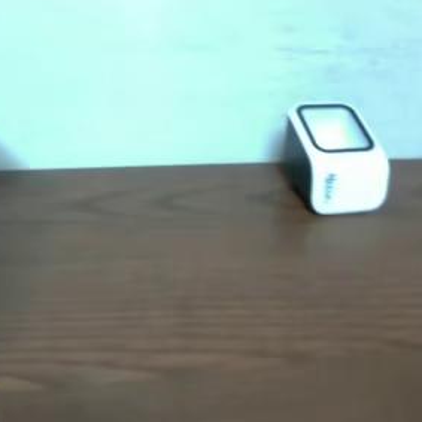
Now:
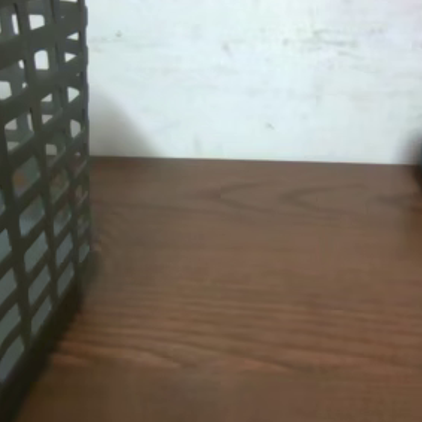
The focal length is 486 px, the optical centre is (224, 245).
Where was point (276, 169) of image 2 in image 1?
[148, 174]
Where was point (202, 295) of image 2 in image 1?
[70, 310]
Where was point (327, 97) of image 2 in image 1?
[192, 101]
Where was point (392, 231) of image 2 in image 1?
[261, 228]
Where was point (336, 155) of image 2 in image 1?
[207, 157]
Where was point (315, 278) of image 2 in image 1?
[186, 280]
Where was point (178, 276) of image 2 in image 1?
[44, 293]
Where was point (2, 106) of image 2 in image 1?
out of view
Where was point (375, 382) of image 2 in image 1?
[244, 376]
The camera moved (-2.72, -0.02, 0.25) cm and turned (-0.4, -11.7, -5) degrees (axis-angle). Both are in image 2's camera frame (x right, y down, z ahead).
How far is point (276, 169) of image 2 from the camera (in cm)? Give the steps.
In image 1: (148, 174)
Lens distortion: small
Corrected for the turn = (148, 174) rotated by (0.4, 11.7, 5) degrees = (254, 169)
Shift in x = 254 − 276 = -22 px
Pixels from centre = 254 − 224 = 30 px
Depth = (focal length × move right − pixels from centre × move ahead) / shift = (486 × (-2.72) − 30 × 0.25) / (-22) = (-1321.92 − 7.5) / (-22) = -1329.42 / (-22) = 60.4 cm
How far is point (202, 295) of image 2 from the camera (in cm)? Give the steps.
In image 1: (70, 310)
Lens distortion: small
Corrected for the turn = (70, 310) rotated by (0.4, 11.7, 5) degrees = (169, 295)
Shift in x = 169 − 202 = -33 px
Pixels from centre = 169 − 224 = -55 px
Depth = (focal length × move right − pixels from centre × move ahead) / shift = (486 × (-2.72) − (-55) × 0.25) / (-33) = (-1321.92 − (-13.75)) / (-33) = -1308.17 / (-33) = 39.6 cm
